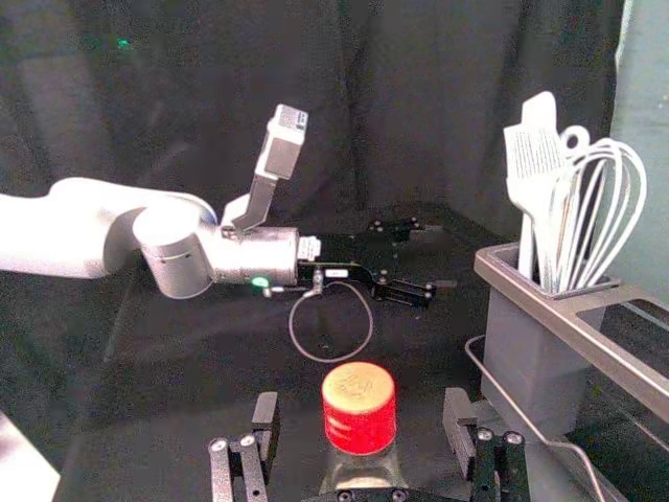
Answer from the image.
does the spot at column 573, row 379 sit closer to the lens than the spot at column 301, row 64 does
Yes.
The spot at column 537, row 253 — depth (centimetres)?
25.6 cm.
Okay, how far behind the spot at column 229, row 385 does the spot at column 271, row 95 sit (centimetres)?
31.1 cm.
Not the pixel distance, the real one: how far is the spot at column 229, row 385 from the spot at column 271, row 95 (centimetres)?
51.6 cm.
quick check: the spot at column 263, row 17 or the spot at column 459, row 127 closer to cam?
The spot at column 263, row 17.
